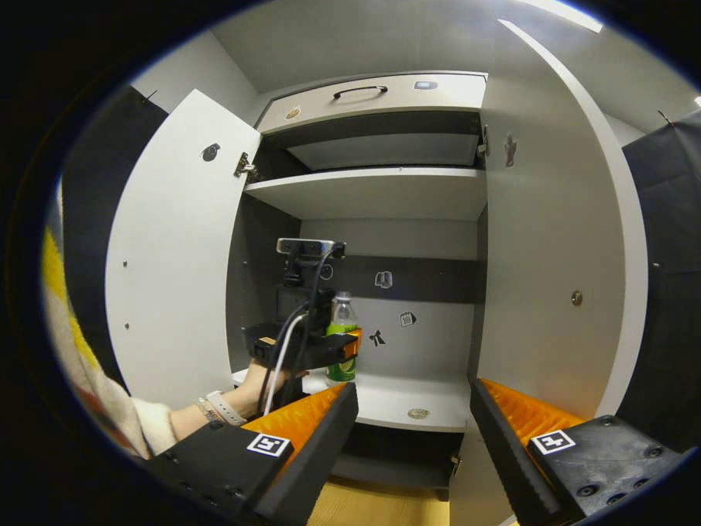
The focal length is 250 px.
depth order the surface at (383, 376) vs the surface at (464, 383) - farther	the surface at (383, 376)
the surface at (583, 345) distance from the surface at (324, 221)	0.656 meters
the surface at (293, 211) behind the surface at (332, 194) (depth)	0.140 meters
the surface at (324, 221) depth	0.677 meters
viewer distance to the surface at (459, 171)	0.350 meters
